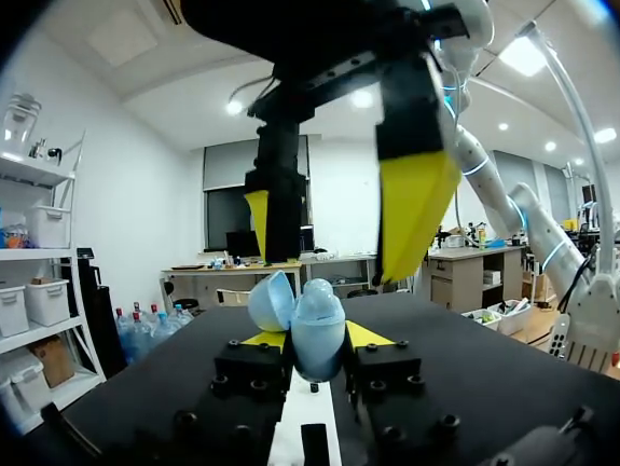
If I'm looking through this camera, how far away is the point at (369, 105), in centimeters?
227.1cm.
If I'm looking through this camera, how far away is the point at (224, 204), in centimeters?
315.3cm.
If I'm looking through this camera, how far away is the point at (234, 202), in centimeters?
315.7cm.
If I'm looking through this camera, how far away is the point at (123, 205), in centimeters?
167.0cm.
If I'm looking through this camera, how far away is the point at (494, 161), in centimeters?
292.7cm.
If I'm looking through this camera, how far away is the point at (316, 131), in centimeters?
291.2cm.
